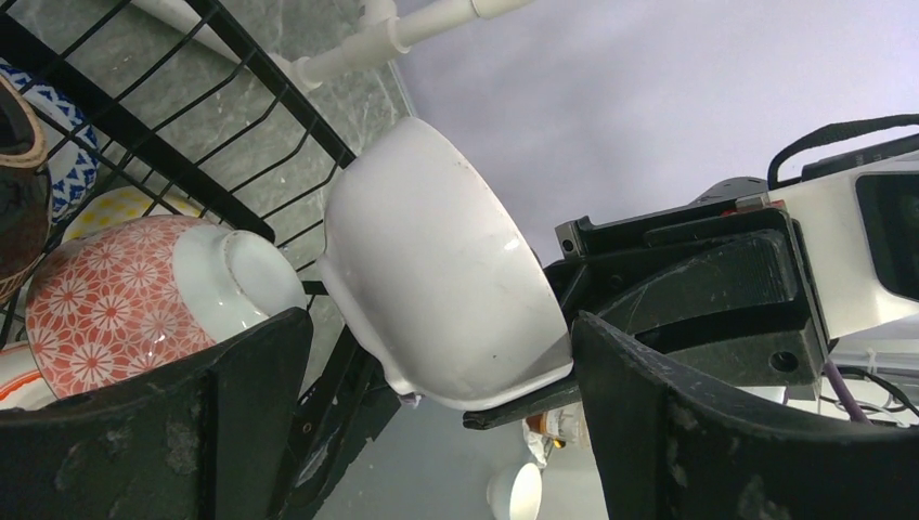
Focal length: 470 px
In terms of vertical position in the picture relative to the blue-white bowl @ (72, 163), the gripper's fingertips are further down.
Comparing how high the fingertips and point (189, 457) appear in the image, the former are higher.
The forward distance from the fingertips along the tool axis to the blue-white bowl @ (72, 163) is 16.7 centimeters.
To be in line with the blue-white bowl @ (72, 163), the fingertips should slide 25.8 centimeters to the left.
